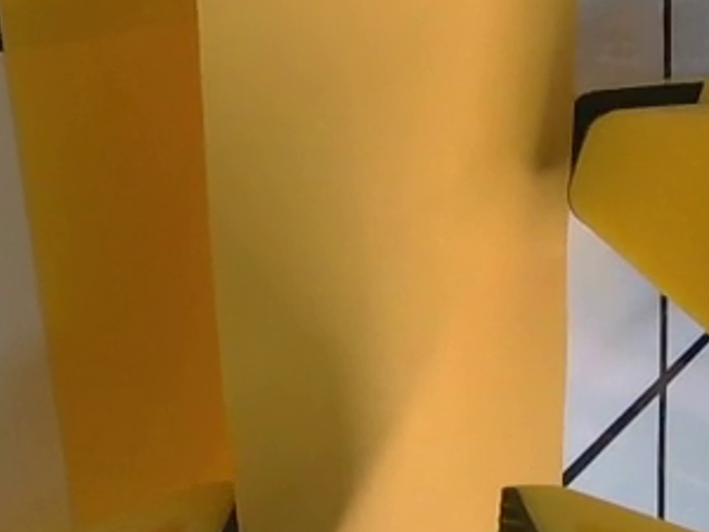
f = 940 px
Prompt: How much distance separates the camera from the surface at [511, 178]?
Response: about 122 millimetres

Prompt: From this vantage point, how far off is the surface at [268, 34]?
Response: about 82 millimetres

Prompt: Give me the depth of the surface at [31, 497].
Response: about 93 millimetres

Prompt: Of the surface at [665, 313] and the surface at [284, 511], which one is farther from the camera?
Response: the surface at [665, 313]

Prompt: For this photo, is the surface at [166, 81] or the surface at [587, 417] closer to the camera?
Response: the surface at [166, 81]

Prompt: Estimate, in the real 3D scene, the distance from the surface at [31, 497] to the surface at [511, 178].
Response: about 69 millimetres

